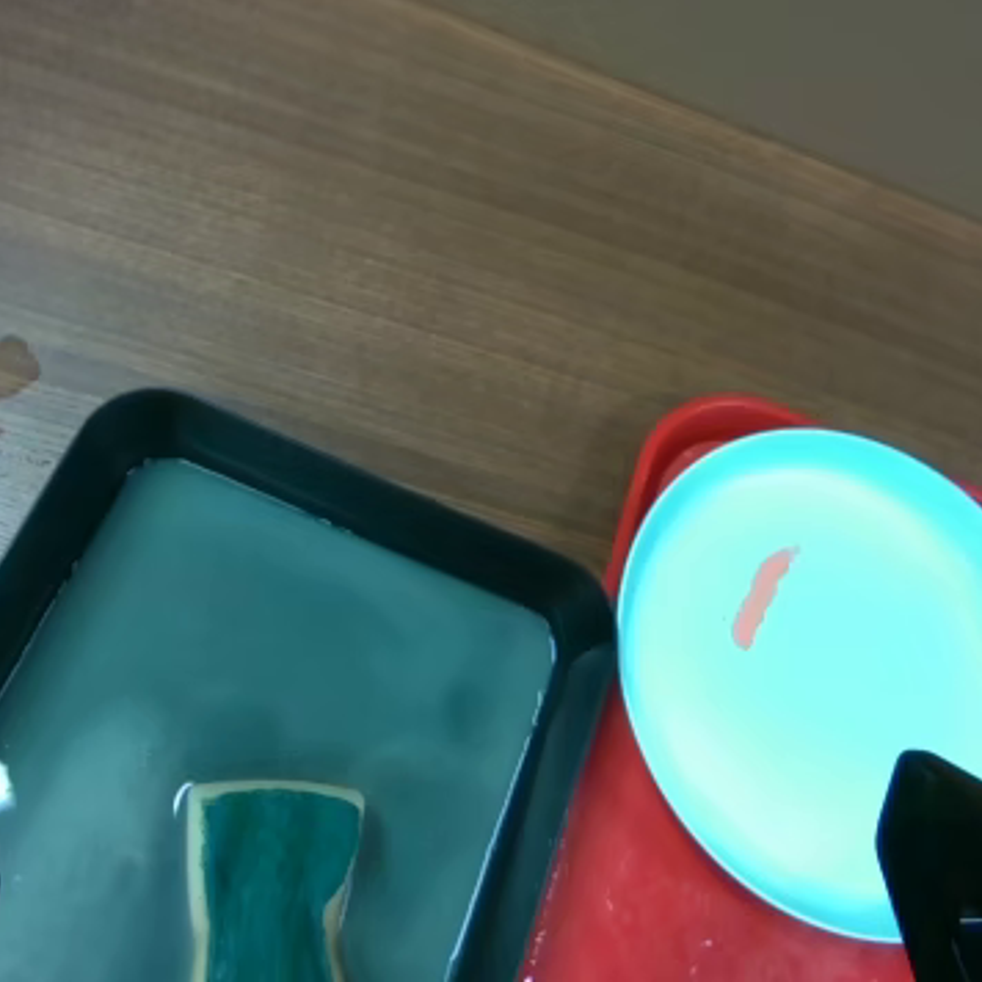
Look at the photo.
From the camera's view, which way should the gripper move to get away from the green sponge: left or right?
Answer:
Right
Would a small move of the gripper to the camera's left take it farther from the green sponge?
Answer:
No
